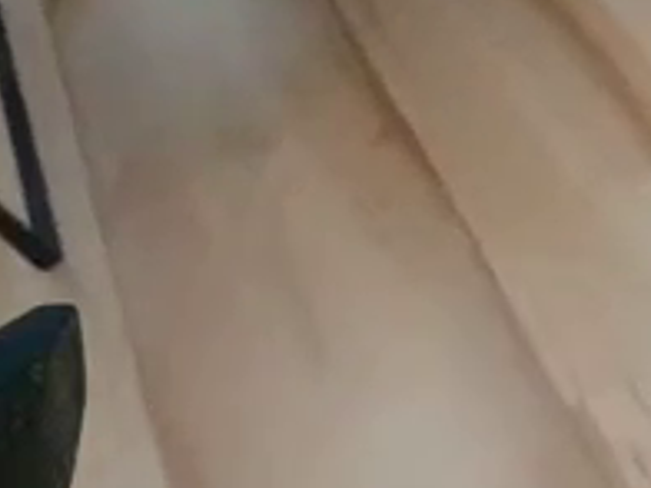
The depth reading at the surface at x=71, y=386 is 10.2 cm.
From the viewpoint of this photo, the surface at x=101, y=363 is 43.2 cm away.
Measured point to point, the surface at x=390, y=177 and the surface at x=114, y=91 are 16.1 cm apart.
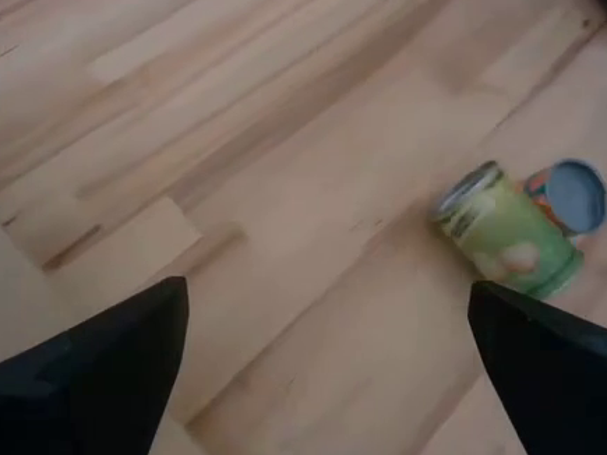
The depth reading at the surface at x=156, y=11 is 37.0 cm.
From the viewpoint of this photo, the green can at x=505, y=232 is 33.6 cm away.
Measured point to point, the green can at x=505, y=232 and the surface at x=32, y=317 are 30.4 cm apart.
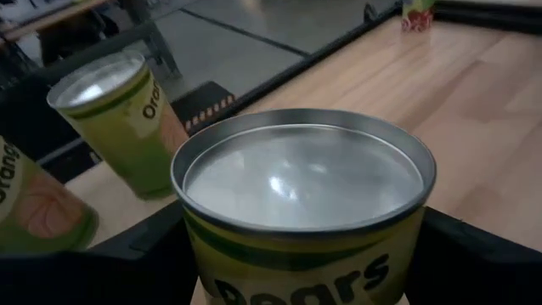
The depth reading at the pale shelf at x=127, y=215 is 22.3 cm.
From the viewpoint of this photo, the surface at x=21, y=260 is 3.4 cm away.
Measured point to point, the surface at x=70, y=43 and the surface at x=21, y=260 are 325.9 cm apart.
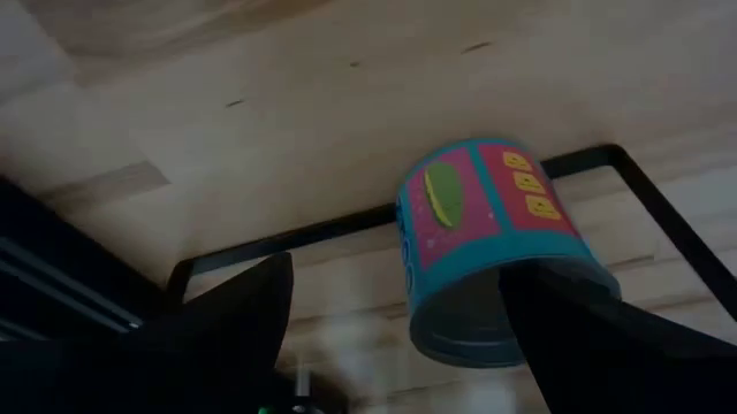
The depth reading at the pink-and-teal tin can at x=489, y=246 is 10.2 cm.
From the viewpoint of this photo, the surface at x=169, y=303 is 18.1 cm away.
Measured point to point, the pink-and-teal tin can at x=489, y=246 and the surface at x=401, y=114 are 5.3 cm apart.
